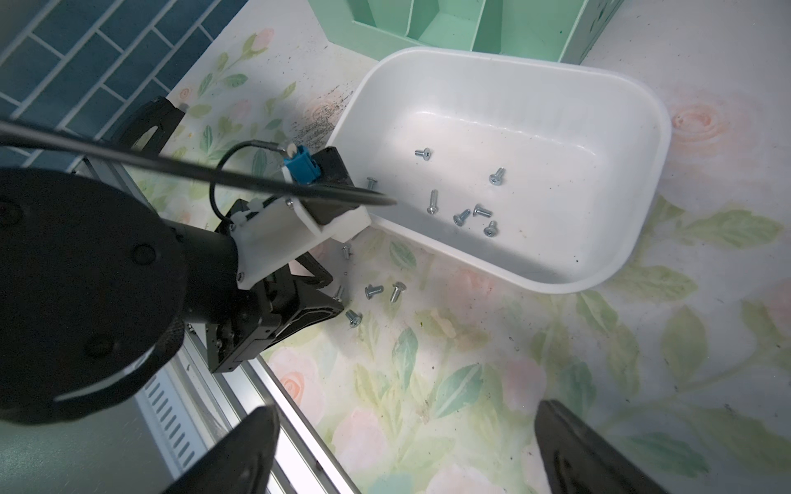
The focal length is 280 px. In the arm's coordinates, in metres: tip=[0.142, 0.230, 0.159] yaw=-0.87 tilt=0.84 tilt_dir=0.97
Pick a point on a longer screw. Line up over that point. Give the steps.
Longer screw: at (432, 208)
Spot straight below the gripper: (451, 383)
Offset right in the picture ≈ -0.008 m
Offset up in the picture ≈ 0.150 m
Picture right, in the arm's axes = (cos(yaw), sin(yaw)) = (cos(-0.87), sin(-0.87)) = (0.645, -0.764)
Picture up, in the arm's axes = (-sin(yaw), cos(yaw)) = (0.764, 0.645)
Move = offset right · picture right + offset up · picture up = -0.008 · (0.645, -0.764) + 0.150 · (0.764, 0.645) = (0.109, 0.103) m
Target = tip + move = (0.142, 0.230) + (0.109, 0.103) = (0.251, 0.333) m
Distance to move = √(0.109² + 0.103²) = 0.150 m
Already lined up (within 0.02 m)? 0.150 ≥ 0.02, so no
